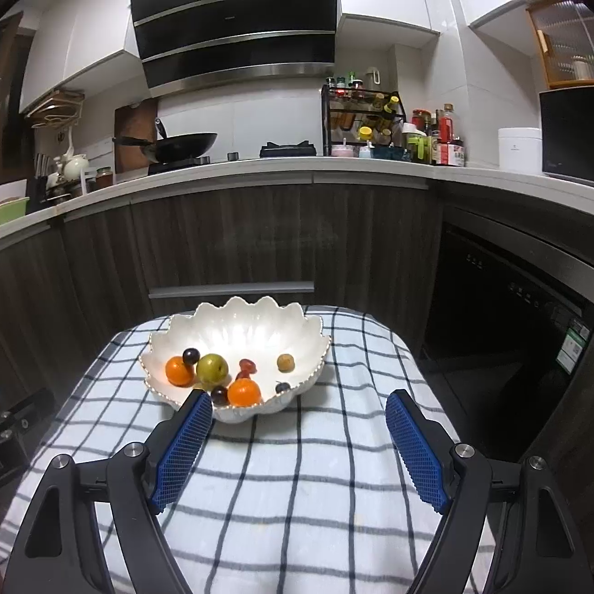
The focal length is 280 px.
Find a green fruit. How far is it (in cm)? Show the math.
Location: (212, 368)
Edge pixels: (212, 353), (212, 383)
Apparent span = 383 − 353 = 30 px
Real span ≈ 4.3 cm
Depth = focal length × real span ÷ apparent span = 280 × 4.3 ÷ 30 = 40.1 cm
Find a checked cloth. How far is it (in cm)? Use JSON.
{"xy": [303, 498], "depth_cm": 24.8}
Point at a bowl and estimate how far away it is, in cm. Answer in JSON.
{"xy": [260, 331], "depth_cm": 51.1}
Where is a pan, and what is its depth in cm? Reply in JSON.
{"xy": [184, 147], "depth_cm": 84.7}
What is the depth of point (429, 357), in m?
0.898
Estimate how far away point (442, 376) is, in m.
0.816
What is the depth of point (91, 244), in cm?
79.8
